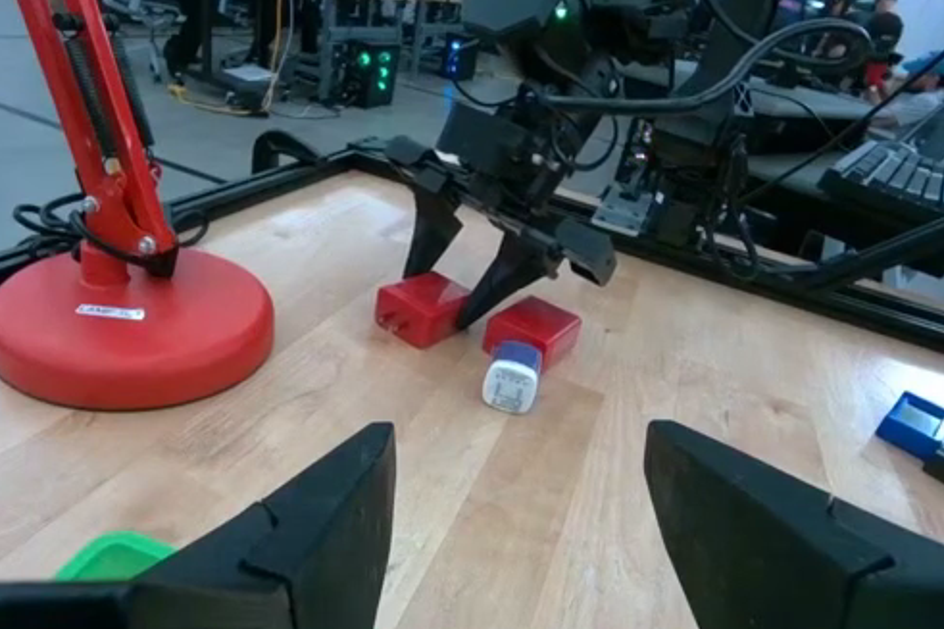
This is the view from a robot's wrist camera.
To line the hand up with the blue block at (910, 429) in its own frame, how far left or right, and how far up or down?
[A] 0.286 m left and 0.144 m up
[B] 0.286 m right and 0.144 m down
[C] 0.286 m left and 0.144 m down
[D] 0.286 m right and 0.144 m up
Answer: [B] 0.286 m right and 0.144 m down
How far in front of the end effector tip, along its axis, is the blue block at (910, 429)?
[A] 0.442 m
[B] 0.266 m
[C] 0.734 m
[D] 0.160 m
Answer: [B] 0.266 m
